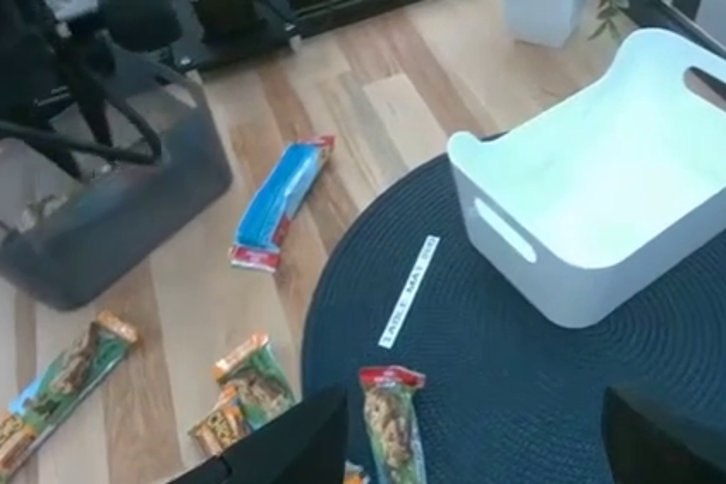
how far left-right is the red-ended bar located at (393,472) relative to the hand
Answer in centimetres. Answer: 2.7 cm left, more or less.
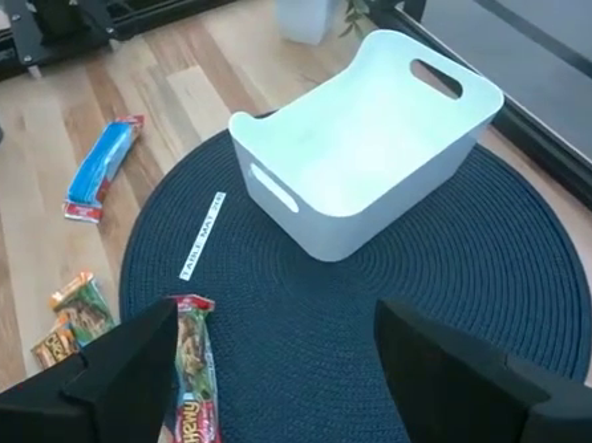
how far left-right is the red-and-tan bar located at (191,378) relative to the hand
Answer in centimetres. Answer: 4.2 cm left, more or less.
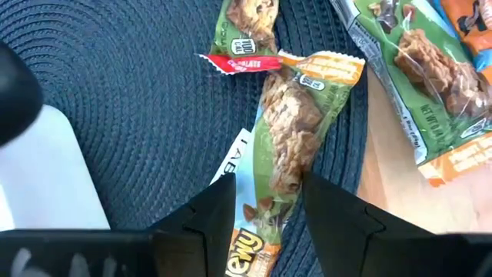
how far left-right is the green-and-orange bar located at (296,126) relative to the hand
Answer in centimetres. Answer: 1.1 cm right, more or less.
